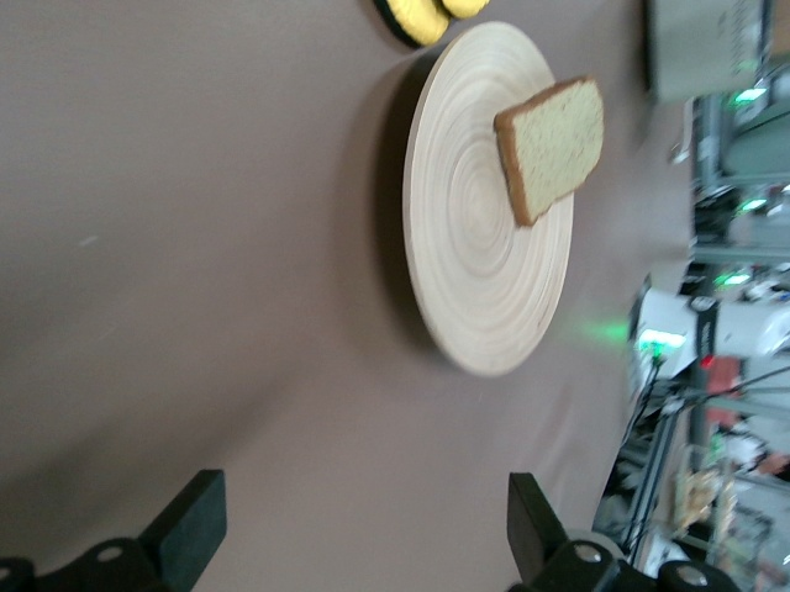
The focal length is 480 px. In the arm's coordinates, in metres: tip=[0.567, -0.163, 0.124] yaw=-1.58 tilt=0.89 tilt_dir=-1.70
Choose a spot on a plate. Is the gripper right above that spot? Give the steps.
Plate: at (482, 247)
Spot straight below the gripper: (181, 396)
Offset right in the image ≈ 0.286 m
Offset up in the image ≈ 0.059 m
Image right, in the arm's axes = (cos(yaw), sin(yaw)) = (cos(-1.58), sin(-1.58)) = (-0.009, -1.000)
Image up, in the arm's axes = (-sin(yaw), cos(yaw)) = (1.000, -0.009)
Move = offset right * image right + offset up * image up = 0.286 * (-0.009, -1.000) + 0.059 * (1.000, -0.009) = (0.056, -0.287) m
Goal = tip + move = (0.567, -0.163) + (0.056, -0.287) = (0.623, -0.450) m
Distance to move = sqrt(0.056^2 + (-0.287)^2) = 0.292 m
Lined up (within 0.02 m)? 0.292 >= 0.02, so no
